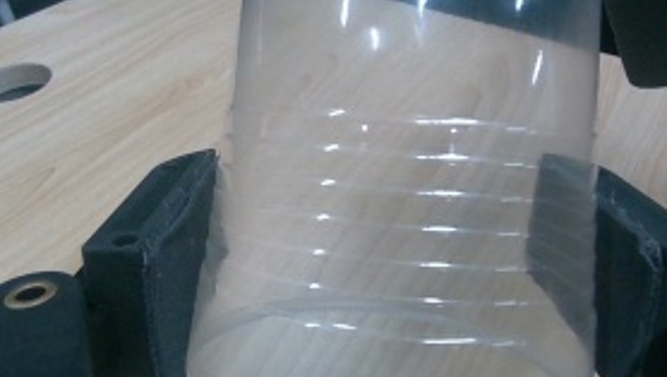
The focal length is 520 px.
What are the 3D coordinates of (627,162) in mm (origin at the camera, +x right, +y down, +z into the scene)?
(160, -14, 283)

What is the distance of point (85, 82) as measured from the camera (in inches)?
13.56

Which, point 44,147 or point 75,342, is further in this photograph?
point 44,147

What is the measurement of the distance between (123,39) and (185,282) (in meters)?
0.36

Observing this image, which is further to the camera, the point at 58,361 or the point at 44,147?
the point at 44,147

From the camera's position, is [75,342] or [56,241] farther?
[56,241]

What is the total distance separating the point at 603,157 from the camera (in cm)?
28.6

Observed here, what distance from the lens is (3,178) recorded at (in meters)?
0.28

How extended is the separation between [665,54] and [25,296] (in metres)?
0.12

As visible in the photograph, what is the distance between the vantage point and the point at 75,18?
1.372ft

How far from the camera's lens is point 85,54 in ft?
1.23

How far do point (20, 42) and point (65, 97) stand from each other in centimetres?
10.0

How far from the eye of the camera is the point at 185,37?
0.39 meters

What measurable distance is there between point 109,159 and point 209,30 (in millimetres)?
159

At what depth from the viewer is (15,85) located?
0.37 meters

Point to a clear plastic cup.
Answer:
(406, 126)

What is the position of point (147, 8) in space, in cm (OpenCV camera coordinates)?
(-15.6, -15.1, 43.0)

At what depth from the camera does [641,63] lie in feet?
0.34
